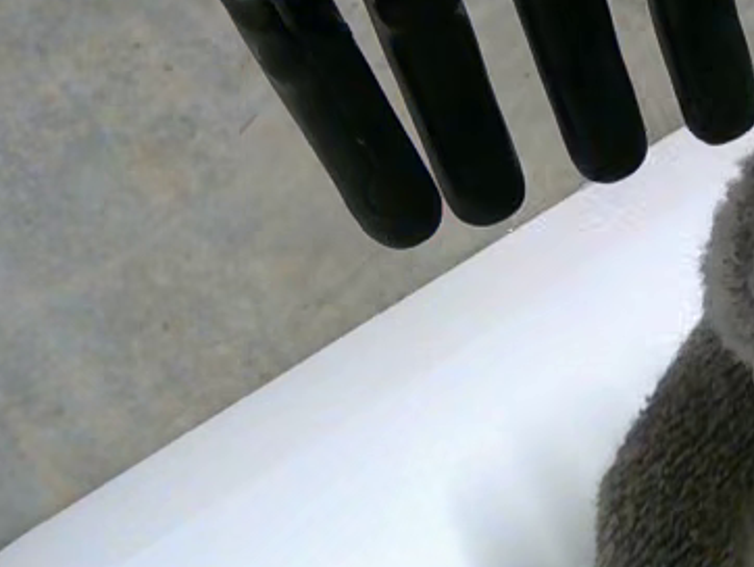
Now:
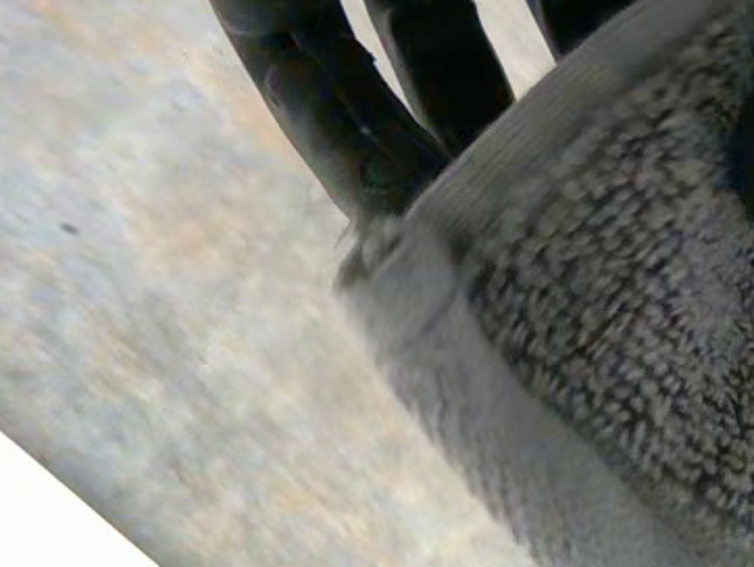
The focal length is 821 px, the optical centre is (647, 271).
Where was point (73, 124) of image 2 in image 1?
out of view
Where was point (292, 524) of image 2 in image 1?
out of view
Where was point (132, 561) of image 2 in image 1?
out of view
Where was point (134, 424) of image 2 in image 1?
out of view
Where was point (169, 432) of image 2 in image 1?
out of view
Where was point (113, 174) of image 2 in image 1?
out of view
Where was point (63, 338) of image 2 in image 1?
out of view
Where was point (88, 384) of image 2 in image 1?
out of view
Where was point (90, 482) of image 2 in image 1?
out of view
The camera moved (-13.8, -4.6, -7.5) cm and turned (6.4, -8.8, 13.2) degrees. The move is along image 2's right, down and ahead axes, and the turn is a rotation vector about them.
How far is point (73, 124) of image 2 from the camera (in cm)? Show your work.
Same point in image 1: out of view, so can't triangulate
Estimated depth ≈ 55.0 cm
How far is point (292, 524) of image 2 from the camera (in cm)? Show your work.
Same point in image 1: out of view, so can't triangulate
Estimated depth ≈ 59.5 cm
